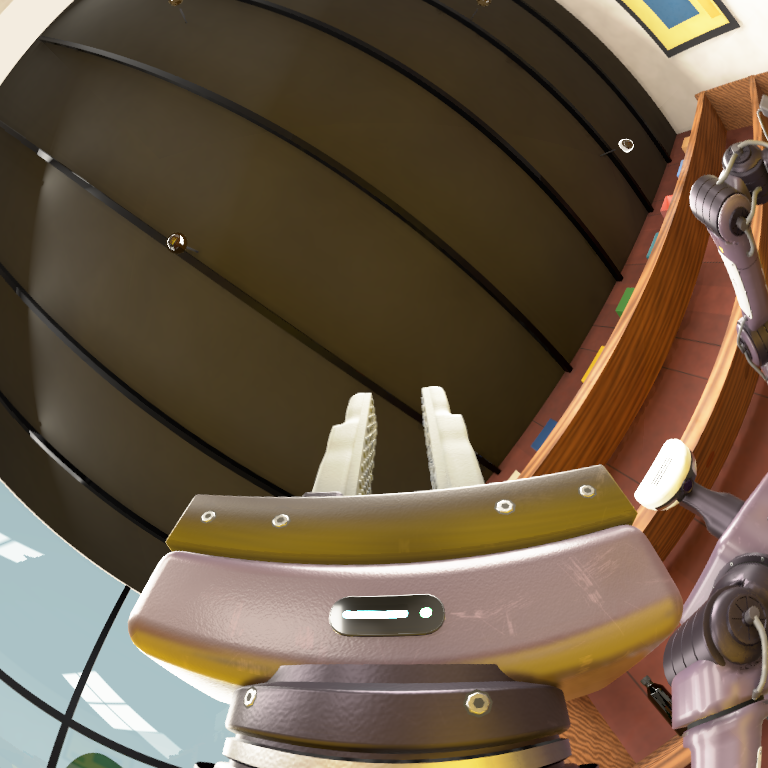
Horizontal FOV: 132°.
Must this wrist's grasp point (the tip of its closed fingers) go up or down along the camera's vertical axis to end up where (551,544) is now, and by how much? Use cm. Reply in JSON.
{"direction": "down", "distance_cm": 2.0}

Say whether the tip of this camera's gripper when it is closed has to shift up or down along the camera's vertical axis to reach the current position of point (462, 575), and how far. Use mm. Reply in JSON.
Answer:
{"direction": "down", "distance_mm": 22}

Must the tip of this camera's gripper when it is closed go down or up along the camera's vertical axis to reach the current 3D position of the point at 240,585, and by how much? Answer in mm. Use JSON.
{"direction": "down", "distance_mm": 27}

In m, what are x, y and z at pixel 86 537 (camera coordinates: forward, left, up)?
(2.113, 2.963, -1.529)

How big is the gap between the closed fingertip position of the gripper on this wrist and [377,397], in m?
2.170

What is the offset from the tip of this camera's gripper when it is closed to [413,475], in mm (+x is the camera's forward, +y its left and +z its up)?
(2364, -223, -703)

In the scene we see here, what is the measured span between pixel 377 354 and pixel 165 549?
2.568 metres

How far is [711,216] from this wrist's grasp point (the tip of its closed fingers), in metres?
0.442

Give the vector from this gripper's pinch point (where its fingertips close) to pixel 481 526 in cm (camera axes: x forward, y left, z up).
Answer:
(-10.1, -1.3, -1.7)

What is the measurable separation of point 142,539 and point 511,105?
16.399 feet

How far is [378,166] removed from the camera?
1.961 meters

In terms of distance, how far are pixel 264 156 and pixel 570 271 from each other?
2534mm

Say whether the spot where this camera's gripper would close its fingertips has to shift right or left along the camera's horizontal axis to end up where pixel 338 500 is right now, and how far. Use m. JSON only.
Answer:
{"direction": "left", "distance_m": 0.018}

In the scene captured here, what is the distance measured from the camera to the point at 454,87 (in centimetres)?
187.2

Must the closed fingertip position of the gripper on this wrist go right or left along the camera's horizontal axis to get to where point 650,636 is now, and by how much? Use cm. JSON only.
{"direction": "right", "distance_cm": 3.7}

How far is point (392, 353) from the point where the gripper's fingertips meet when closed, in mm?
2129

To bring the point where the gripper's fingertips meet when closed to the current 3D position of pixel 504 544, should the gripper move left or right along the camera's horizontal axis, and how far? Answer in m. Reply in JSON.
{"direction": "right", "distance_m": 0.016}

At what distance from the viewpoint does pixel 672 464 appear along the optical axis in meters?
0.373

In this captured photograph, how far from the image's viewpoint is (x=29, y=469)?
1852mm

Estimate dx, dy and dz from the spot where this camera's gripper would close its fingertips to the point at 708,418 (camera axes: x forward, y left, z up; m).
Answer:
(0.682, -1.247, -0.122)
